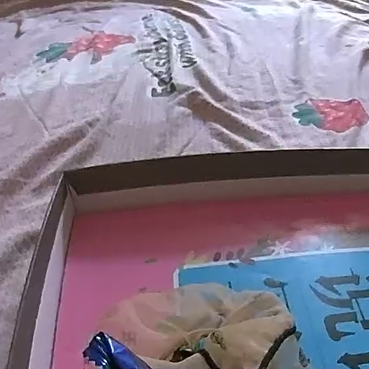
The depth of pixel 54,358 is 168 mm.
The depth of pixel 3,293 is 202 mm.
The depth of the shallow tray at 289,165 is 246 mm.
